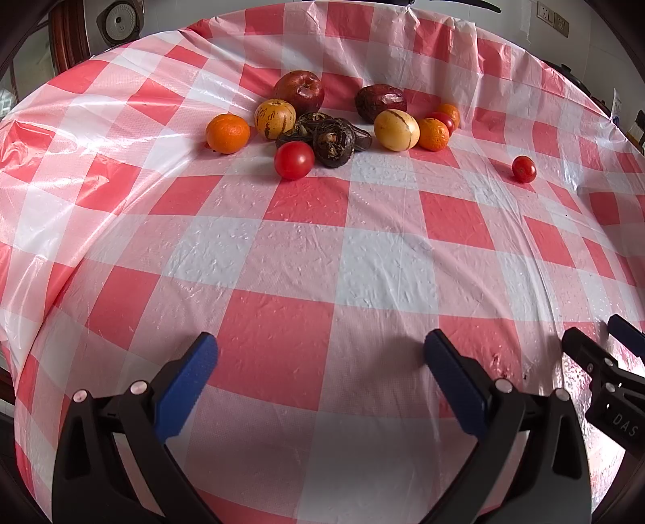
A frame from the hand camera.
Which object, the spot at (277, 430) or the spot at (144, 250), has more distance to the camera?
the spot at (144, 250)

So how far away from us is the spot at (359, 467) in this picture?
approximately 7.8 cm

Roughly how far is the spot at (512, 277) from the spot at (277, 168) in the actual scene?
approximately 18.9 cm

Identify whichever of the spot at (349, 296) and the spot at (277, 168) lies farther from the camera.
the spot at (277, 168)

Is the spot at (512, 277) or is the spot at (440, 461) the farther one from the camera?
the spot at (512, 277)

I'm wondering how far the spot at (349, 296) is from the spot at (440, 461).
approximately 9.8 cm

